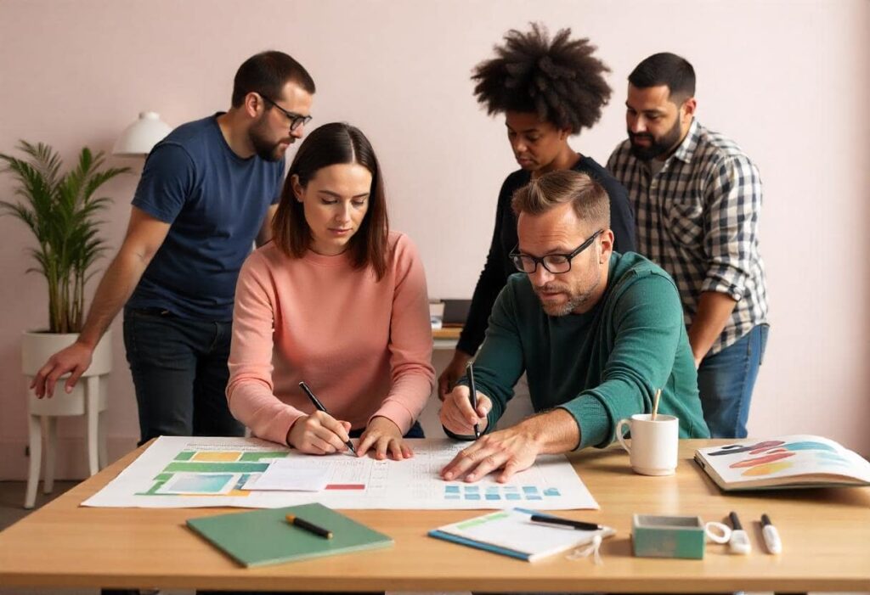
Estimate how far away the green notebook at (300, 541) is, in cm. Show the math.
Edge pixels: (187, 521), (392, 542)
Physical size across the line of sight ≈ 27.6 cm
Size in the image = √((392 - 187)² + (542 - 521)²) = 206 px
Focal length ≈ 980 px
Distance from the camera = focal length × physical size / size in the image = 980 × 27.6 / 206 = 131.3 cm
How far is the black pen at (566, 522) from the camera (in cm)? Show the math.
Edge pixels: (530, 517), (602, 529)
Physical size across the line of sight ≈ 10.1 cm
Size in the image = √((602 - 530)² + (529 - 517)²) = 73 px
Distance from the camera = focal length × physical size / size in the image = 980 × 10.1 / 73 = 135.6 cm
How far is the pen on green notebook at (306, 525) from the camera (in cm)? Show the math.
Edge pixels: (285, 517), (332, 537)
Physical size across the line of sight ≈ 6.9 cm
Size in the image = √((332 - 285)² + (537 - 517)²) = 51 px
Distance from the camera = focal length × physical size / size in the image = 980 × 6.9 / 51 = 132.6 cm
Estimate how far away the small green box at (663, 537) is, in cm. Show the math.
Edge pixels: (631, 536), (705, 538)
Physical size across the line of sight ≈ 9.5 cm
Size in the image = √((705 - 631)² + (538 - 536)²) = 74 px
Distance from the camera = focal length × physical size / size in the image = 980 × 9.5 / 74 = 125.8 cm
